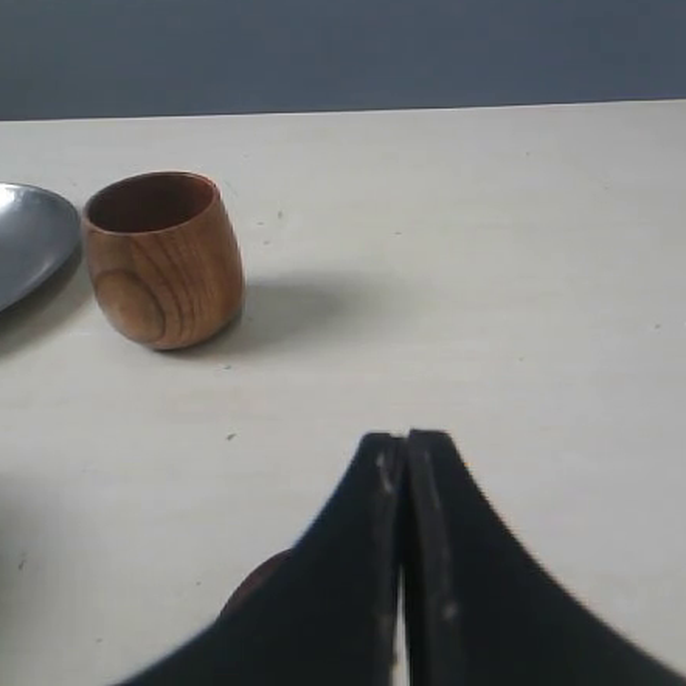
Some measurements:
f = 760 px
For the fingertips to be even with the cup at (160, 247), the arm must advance 242 mm.
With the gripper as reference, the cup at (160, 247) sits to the left.
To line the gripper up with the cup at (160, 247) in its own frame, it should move 114 mm left and 38 mm down.
